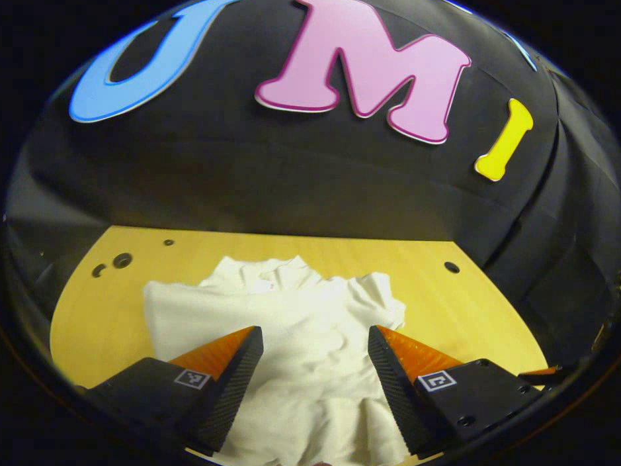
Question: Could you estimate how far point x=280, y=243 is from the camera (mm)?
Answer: 489 mm

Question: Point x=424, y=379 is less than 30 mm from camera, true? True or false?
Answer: False

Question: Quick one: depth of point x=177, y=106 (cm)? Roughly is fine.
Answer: 22 cm

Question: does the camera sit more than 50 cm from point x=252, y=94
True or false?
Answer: False

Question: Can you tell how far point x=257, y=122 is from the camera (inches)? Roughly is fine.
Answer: 11 in

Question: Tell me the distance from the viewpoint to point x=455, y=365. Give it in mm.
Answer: 68 mm

